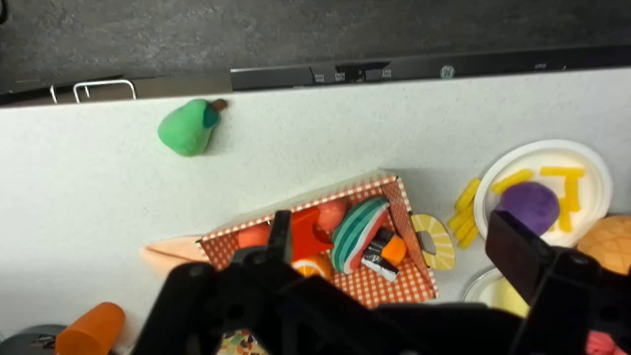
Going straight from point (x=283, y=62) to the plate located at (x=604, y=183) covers 1078 mm.
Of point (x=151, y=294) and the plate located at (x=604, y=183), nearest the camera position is the plate located at (x=604, y=183).
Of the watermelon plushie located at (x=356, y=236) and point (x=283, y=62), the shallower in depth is the watermelon plushie located at (x=356, y=236).
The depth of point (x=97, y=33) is 1368 mm.
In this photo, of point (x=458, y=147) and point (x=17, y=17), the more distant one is point (x=17, y=17).
